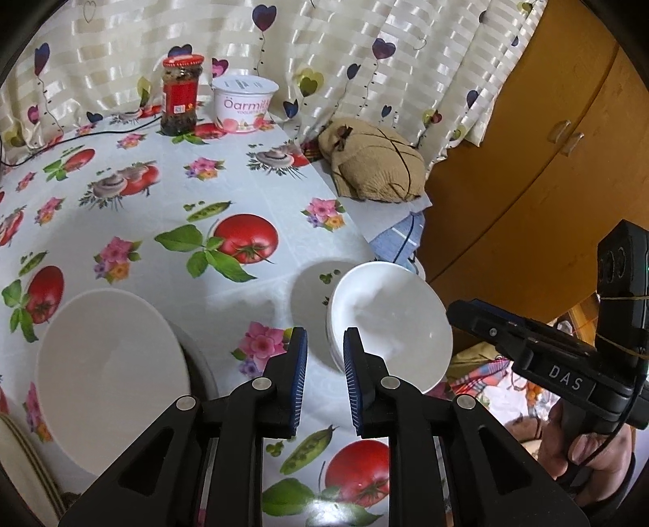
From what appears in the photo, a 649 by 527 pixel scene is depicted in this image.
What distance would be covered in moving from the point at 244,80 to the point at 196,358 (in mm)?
435

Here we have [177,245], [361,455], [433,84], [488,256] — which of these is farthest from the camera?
[488,256]

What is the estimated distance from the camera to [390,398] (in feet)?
0.231

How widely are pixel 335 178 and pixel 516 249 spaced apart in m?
0.624

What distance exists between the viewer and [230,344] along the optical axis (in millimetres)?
186

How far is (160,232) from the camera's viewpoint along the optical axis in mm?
216

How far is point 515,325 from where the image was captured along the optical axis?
11.2cm

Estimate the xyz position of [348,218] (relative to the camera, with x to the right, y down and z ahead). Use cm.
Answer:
(3.1, -6.6, 30.0)

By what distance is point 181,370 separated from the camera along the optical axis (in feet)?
0.343

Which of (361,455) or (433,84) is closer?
(361,455)

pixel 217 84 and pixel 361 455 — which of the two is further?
pixel 217 84

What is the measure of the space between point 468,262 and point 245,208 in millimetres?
828

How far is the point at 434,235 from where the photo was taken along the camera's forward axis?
912mm

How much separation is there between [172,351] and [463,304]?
0.586 feet

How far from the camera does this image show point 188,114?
293mm

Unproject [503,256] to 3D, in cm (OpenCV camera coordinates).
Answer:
(61.2, -5.3, 68.0)

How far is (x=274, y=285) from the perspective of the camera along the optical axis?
0.229 meters

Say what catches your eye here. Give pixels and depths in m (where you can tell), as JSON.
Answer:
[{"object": "larger white bowl", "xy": [110, 375]}, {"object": "red-lidded jar", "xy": [181, 95], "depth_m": 0.257}, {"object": "cream plate", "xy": [20, 466]}]
